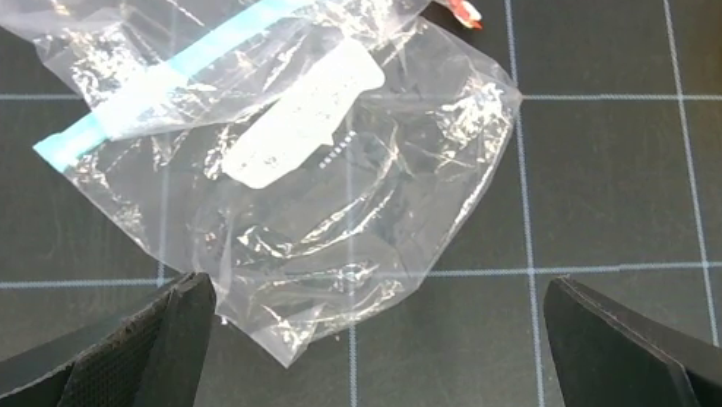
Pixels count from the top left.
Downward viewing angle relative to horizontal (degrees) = 76
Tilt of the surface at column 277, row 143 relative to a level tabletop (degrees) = 3
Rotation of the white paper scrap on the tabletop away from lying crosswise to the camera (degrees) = 44
